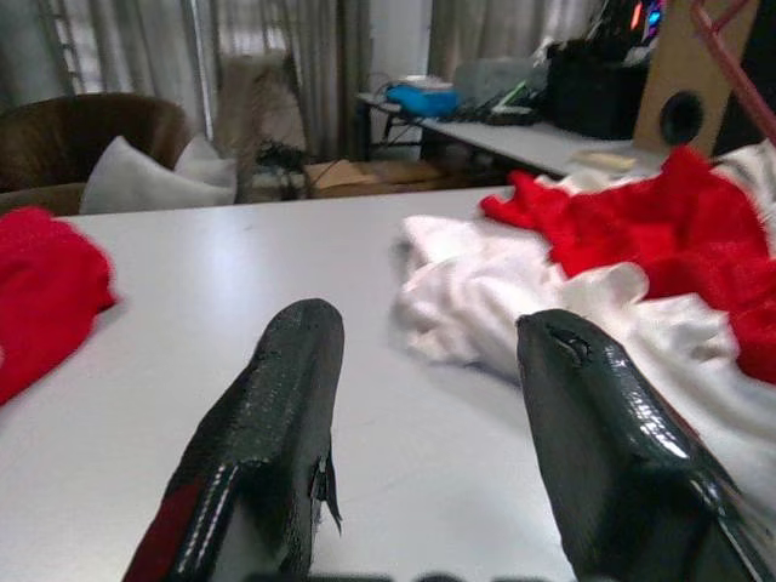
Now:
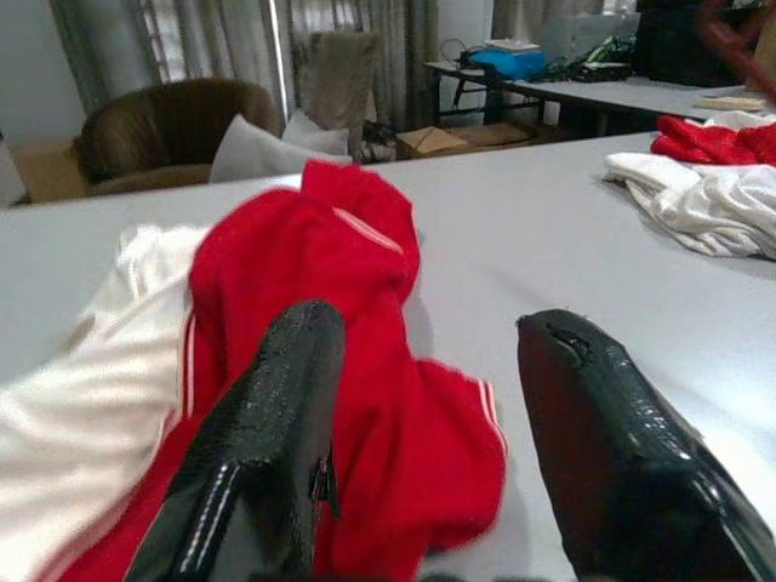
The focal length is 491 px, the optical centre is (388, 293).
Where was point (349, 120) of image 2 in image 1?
[238, 149]
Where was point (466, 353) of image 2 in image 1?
out of view
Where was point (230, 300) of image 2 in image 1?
out of view
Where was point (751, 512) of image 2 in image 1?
on the gripper
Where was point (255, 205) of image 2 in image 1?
out of view
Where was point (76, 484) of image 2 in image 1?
out of view
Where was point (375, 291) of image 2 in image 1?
out of view
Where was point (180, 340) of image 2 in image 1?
out of view
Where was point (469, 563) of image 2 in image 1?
out of view
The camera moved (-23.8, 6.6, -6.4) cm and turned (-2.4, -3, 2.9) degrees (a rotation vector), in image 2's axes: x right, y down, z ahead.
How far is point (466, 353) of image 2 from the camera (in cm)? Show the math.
Same point in image 1: out of view, so can't triangulate
Depth by eye ~ 32.7 cm
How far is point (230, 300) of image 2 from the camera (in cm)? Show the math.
Same point in image 1: out of view, so can't triangulate
Depth by eye ~ 27.0 cm
